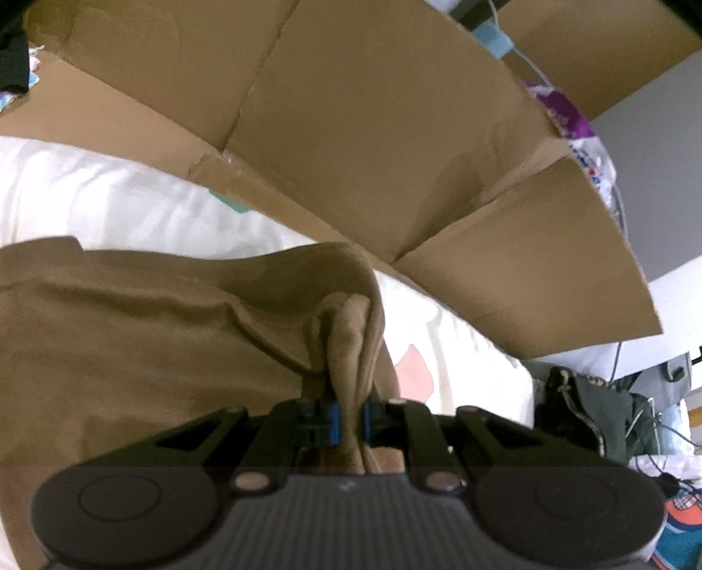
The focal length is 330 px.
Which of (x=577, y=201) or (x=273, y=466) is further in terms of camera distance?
(x=577, y=201)

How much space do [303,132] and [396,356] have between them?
7.76 inches

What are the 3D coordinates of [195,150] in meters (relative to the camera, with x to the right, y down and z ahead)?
(-0.144, -0.139, 0.249)

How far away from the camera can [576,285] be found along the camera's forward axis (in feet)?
0.708

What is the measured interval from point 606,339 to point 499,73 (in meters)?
0.264

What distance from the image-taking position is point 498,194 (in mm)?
217

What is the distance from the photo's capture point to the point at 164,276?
0.544 feet

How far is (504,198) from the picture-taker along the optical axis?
20.4 cm

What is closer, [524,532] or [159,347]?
[524,532]

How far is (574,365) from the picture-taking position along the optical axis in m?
0.333

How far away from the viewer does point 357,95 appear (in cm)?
19.5

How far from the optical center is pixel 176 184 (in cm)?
20.4

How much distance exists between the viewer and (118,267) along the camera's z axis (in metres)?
0.149

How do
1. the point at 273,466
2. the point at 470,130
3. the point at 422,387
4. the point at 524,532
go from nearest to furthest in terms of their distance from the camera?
the point at 524,532 < the point at 273,466 < the point at 470,130 < the point at 422,387

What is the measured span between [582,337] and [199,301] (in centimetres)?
33.2

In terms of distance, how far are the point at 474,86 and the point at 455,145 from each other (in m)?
0.048

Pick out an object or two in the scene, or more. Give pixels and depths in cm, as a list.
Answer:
- white bedsheet (109, 206): 16.8 cm
- dark bag (579, 408): 28.2 cm
- tan-brown garment (131, 333): 14.6 cm
- flattened cardboard sheet (373, 132): 21.4 cm

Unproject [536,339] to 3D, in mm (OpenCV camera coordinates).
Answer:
(192, 41, 292)
